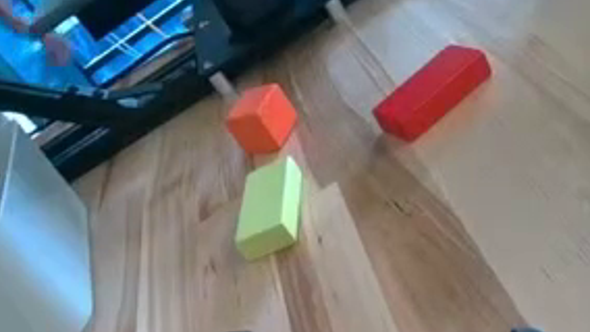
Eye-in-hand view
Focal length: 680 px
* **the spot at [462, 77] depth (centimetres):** 35.5
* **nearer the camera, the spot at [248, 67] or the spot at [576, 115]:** spot at [576, 115]
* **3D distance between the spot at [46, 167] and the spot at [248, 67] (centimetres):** 17.1
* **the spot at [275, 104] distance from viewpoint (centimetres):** 42.5
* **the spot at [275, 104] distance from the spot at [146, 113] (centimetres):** 17.3
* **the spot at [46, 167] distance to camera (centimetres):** 47.7
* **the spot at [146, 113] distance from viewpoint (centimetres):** 56.1
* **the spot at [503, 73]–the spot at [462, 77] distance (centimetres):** 2.2
